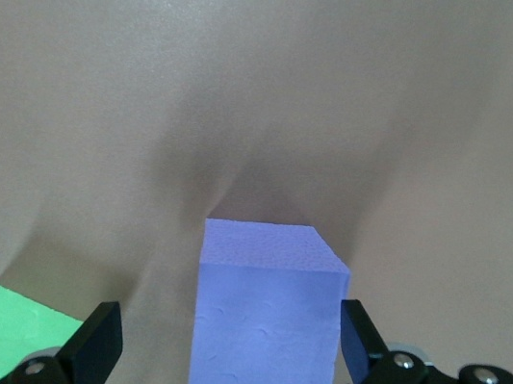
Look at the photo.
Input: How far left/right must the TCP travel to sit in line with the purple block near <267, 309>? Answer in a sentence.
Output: The lateral shift required before the jaws line up with the purple block near <267, 309> is 1.5 cm right.
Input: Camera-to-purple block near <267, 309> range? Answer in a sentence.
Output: The range from the camera to the purple block near <267, 309> is 14.1 cm.
